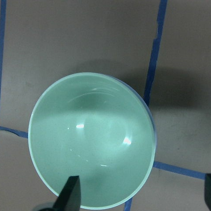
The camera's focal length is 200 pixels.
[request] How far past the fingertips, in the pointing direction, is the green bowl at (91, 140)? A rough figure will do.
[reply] It's 0.13 m.
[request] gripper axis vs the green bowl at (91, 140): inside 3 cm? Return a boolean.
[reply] false
